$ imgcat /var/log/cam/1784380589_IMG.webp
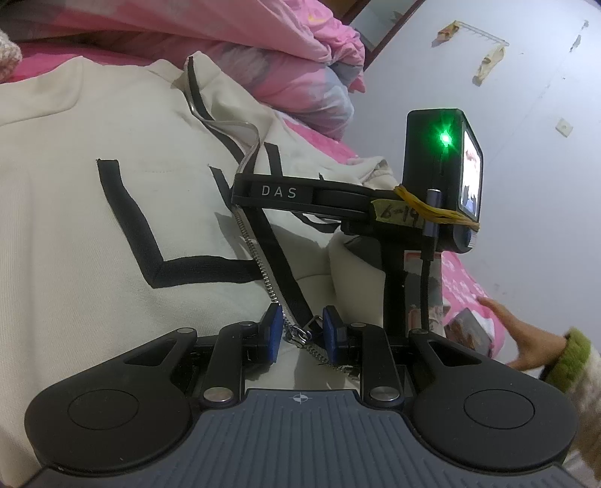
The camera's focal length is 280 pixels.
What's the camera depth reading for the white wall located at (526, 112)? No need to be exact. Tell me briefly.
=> 1016 millimetres.
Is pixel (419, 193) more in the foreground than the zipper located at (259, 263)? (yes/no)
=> yes
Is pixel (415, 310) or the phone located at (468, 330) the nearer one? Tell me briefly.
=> Pixel (415, 310) is in front.
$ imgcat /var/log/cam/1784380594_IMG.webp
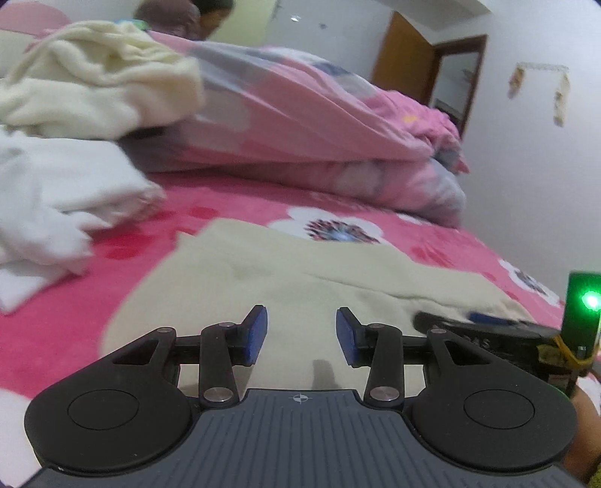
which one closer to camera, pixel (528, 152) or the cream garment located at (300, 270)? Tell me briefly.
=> Going with the cream garment located at (300, 270).
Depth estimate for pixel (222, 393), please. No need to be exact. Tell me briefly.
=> Roughly 61 millimetres from the viewpoint.
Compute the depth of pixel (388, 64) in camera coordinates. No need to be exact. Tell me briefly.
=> It's about 1939 millimetres away.
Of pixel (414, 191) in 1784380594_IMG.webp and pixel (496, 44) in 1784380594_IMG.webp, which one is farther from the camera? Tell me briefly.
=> I'd go with pixel (496, 44) in 1784380594_IMG.webp.
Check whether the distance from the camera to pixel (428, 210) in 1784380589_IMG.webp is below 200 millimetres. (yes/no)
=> yes
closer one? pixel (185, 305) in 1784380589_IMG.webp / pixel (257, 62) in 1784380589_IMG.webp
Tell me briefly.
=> Looks like pixel (185, 305) in 1784380589_IMG.webp.
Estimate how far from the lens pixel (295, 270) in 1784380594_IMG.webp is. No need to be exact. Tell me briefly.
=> The camera is 250 millimetres from pixel (295, 270) in 1784380594_IMG.webp.
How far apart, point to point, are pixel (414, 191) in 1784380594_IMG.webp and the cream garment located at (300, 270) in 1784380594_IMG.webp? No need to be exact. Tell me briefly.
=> It's about 601 millimetres.
